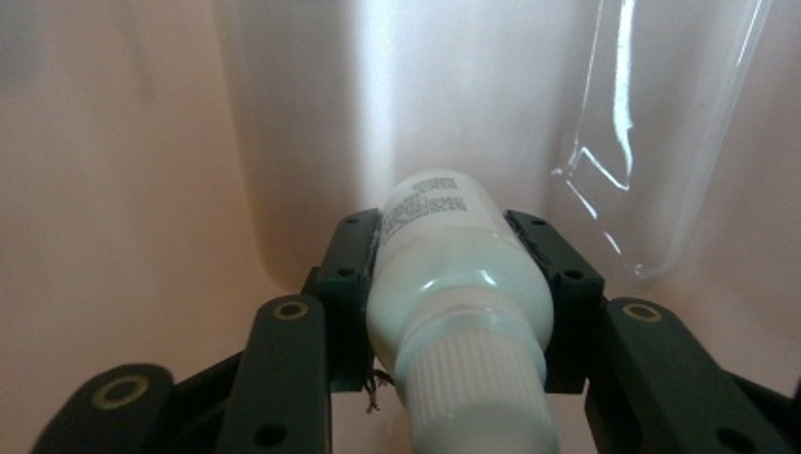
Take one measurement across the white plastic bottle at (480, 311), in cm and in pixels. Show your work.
Real size ≈ 3.2 cm
Edge pixels: (367, 315), (550, 309)
Size in the image = √((550 - 367)² + (315 - 309)²) = 183 px
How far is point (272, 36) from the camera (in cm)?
11.2
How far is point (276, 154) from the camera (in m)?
0.128
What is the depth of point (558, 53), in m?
0.112
